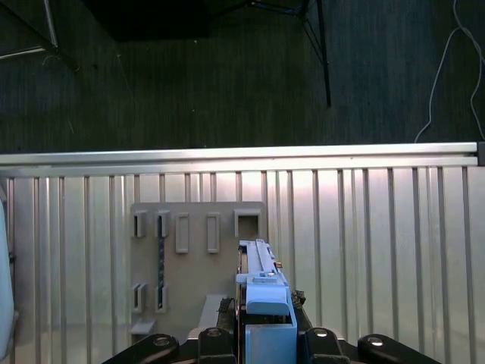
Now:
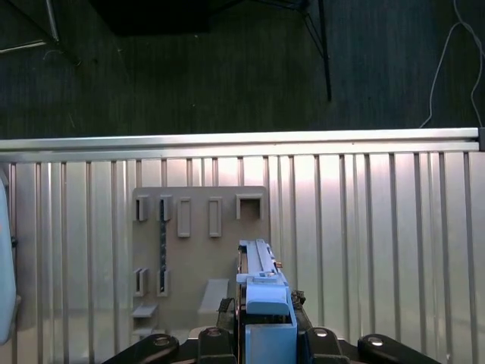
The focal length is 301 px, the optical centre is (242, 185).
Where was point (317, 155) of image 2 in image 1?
[316, 170]
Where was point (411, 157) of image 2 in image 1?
[409, 172]
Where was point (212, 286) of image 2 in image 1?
[210, 301]
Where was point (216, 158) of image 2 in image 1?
[214, 173]
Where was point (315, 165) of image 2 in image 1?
[313, 180]
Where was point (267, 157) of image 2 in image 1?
[265, 172]
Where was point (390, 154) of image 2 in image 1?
[389, 169]
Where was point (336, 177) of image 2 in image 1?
[334, 192]
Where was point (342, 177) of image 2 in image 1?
[340, 192]
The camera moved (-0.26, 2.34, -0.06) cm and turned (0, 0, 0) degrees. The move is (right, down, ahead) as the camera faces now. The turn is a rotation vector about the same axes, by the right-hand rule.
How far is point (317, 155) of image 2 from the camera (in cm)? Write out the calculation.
Match in image 1: (316, 170)
Lens distortion: small
Corrected for the turn = (316, 170) rotated by (0, 0, 0) degrees = (316, 170)
Disparity in y = 170 - 155 = 15 px
Pixels from centre = 170 - 185 = -15 px
Depth = (focal length * move down - pixels from centre * move ahead) / disparity = (301 * 2.34 - (-15) * (-0.06)) / 15 = (704.34 - 0.9) / 15 = 703.44 / 15 = 46.9 cm
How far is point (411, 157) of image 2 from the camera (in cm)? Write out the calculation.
Match in image 1: (409, 172)
Lens distortion: small
Corrected for the turn = (409, 172) rotated by (0, 0, 0) degrees = (409, 172)
Disparity in y = 172 - 157 = 15 px
Pixels from centre = 172 - 185 = -13 px
Depth = (focal length * move down - pixels from centre * move ahead) / disparity = (301 * 2.34 - (-13) * (-0.06)) / 15 = (704.34 - 0.78) / 15 = 703.56 / 15 = 46.9 cm
